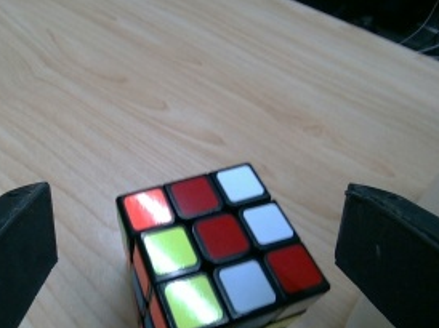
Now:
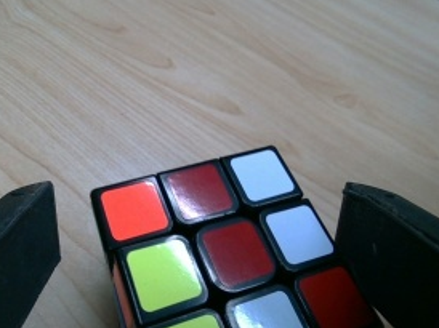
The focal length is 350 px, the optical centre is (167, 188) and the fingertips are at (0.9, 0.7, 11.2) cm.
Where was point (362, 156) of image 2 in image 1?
[328, 175]
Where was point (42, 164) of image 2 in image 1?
[61, 188]
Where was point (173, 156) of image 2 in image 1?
[168, 179]
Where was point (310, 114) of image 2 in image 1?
[282, 142]
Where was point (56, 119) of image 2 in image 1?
[72, 153]
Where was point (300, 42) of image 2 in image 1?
[274, 84]
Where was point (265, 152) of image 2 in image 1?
[242, 168]
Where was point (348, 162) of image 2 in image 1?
[316, 180]
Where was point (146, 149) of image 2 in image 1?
[145, 174]
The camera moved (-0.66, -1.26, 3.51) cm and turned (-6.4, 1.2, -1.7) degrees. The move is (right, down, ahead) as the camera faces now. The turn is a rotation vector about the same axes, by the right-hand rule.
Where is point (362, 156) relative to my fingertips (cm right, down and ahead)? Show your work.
Match in image 1: (328, 175)
Lens distortion: small
Without the rotation = (328, 175) rotated by (6.4, -1.2, 1.7) degrees = (322, 141)
Shift in x = 322 - 362 = -40 px
Pixels from centre = 322 - 167 = 155 px
Depth = (focal length × move right - pixels from centre × move ahead) / shift = (350 × (-0.66) - 155 × 3.51) / (-40) = (-231 - 544.05) / (-40) = -775.05 / (-40) = 19.4 cm
Right of the camera = (x - centre x) × depth / focal length = (362 - 167) × 19.4 / 350 = 10.8 cm
Down from the camera = (y - centre y) × depth / focal length = (156 - 188) × 19.4 / 350 = -1.8 cm
Offset = (right, down, depth) - fingertips = (10.8, -1.8, 19.4) - (0.9, 0.7, 11.2) = (9.9, -2.5, 8.2) cm
Between the fingers? no
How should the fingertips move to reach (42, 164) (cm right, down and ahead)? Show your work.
Match in image 1: (61, 188)
Lens distortion: small
Without the rotation = (61, 188) rotated by (6.4, -1.2, 1.7) degrees = (53, 145)
Shift in y = 145 - 164 = -19 px
Pixels from centre = 145 - 188 = -43 px
Depth = (focal length × move down - pixels from centre × move ahead) / shift = (350 × (-1.26) - (-43) × 3.51) / (-19) = (-441 - (-150.93)) / (-19) = -290.07 / (-19) = 15.3 cm
Right of the camera = (x - centre x) × depth / focal length = (42 - 167) × 15.3 / 350 = -5.5 cm
Down from the camera = (y - centre y) × depth / focal length = (164 - 188) × 15.3 / 350 = -1.0 cm
Offset = (right, down, depth) - fingertips = (-5.5, -1.0, 15.3) - (0.9, 0.7, 11.2) = (-6.4, -1.7, 4.1) cm
Between the fingers? no
